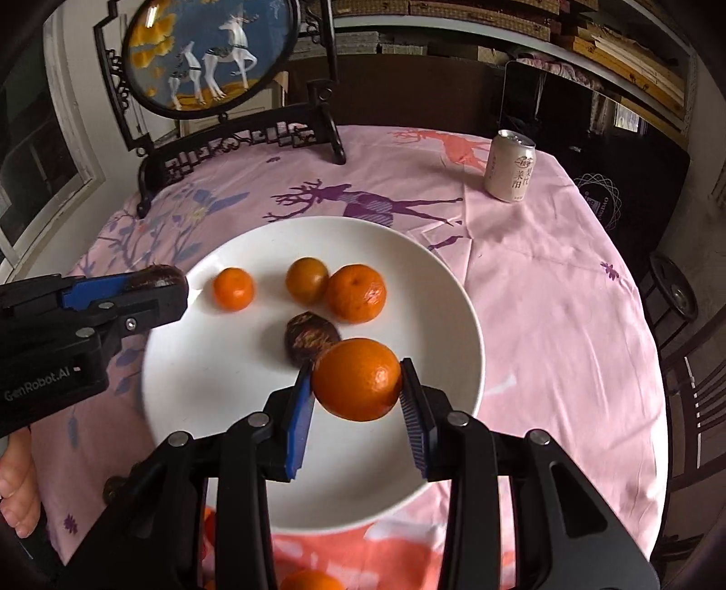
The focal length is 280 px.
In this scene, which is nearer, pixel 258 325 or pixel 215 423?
pixel 215 423

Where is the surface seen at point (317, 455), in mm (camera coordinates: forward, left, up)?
(158, 27, -103)

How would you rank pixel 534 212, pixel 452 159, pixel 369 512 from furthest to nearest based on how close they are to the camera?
pixel 452 159, pixel 534 212, pixel 369 512

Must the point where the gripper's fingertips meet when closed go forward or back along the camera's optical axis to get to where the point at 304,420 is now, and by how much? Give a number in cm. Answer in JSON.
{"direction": "back", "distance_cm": 3.9}

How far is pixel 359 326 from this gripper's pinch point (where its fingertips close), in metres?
0.088

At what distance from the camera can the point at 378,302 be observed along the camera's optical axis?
0.200 metres

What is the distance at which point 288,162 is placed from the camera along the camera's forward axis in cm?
41.2

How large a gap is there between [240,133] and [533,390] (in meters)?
0.539

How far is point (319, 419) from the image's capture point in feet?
0.570

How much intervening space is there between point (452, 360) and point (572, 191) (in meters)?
0.399

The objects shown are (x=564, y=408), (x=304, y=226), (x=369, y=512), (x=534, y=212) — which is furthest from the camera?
(x=534, y=212)

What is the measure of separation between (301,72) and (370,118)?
37.2 cm

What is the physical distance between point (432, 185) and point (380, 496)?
1.156 ft

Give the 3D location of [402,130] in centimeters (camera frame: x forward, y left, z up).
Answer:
(48.4, -8.5, 33.2)

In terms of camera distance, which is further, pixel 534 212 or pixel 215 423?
pixel 534 212

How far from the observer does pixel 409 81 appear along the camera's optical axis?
775 mm

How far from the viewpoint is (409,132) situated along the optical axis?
0.478m

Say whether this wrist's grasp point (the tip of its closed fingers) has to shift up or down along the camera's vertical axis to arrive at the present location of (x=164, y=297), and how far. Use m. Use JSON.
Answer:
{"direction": "up", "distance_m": 0.036}

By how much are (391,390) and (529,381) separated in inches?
5.72

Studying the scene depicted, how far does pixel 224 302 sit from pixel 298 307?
6.4cm

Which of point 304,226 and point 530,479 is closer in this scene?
point 530,479

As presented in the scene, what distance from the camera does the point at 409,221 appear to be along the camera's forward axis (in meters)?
0.293

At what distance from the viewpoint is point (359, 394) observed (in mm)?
99

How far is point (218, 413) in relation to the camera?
0.573ft

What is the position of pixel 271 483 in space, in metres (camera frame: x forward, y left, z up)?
(0.145, 0.057, -0.121)

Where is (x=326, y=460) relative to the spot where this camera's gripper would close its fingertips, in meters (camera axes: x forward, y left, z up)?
(0.026, 0.022, -0.068)

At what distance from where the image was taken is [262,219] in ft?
1.016
